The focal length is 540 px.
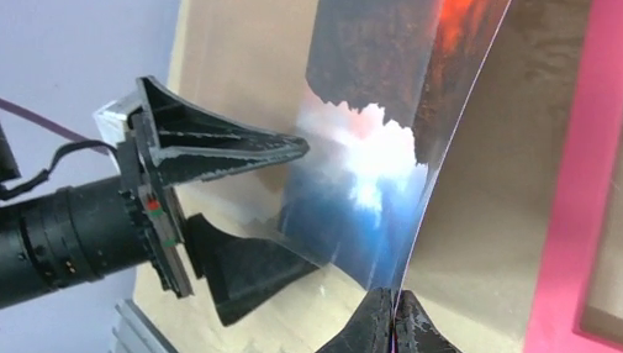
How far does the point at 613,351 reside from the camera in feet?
0.642

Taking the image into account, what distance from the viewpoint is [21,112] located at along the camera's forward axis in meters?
0.518

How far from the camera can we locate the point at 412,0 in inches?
12.02

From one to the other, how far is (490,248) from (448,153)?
58 millimetres

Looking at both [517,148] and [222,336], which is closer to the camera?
[517,148]

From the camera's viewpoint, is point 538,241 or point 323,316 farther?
point 323,316

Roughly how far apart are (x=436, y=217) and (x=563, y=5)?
0.126 meters

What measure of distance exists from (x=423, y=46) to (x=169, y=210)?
16.3cm

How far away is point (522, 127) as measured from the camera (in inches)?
10.00

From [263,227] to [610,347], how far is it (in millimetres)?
270

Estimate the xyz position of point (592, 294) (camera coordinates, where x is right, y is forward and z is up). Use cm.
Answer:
(12.5, 22.0, -5.2)

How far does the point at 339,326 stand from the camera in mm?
349

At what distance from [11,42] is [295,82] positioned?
0.872 feet

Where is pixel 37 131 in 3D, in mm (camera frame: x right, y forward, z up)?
(-242, 528, 39)

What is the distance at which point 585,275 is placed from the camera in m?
0.210

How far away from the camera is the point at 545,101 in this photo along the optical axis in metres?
0.245

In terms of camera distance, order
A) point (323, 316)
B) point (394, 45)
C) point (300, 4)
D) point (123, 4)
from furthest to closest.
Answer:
point (123, 4) > point (300, 4) > point (323, 316) > point (394, 45)

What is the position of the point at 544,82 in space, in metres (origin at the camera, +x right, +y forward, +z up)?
(0.112, 0.246, 0.046)

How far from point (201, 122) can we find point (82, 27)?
0.265 meters

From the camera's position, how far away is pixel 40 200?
1.073ft

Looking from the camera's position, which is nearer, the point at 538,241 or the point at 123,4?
the point at 538,241

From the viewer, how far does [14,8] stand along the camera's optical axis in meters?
0.497

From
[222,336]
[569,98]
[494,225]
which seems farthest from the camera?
[222,336]
